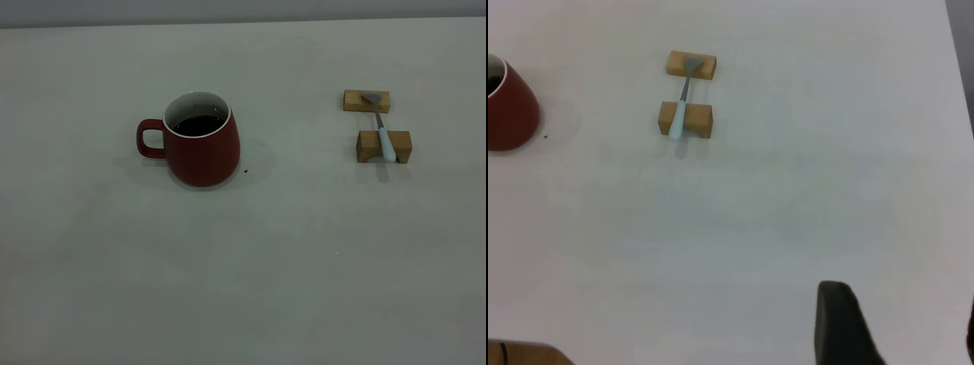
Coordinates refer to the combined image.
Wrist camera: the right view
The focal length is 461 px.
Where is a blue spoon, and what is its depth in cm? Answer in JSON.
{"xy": [679, 110], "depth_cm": 54.5}
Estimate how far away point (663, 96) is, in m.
0.59
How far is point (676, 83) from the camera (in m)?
0.60
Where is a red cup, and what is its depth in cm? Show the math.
Pixel: (507, 106)
Edges: (514, 69), (514, 148)
Apparent size = 148 - 69 = 79 px
Actual size: about 9.2 cm
Depth = focal length * actual size / apparent size = 461 * 9.2 / 79 = 53.7 cm
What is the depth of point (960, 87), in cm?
58.9
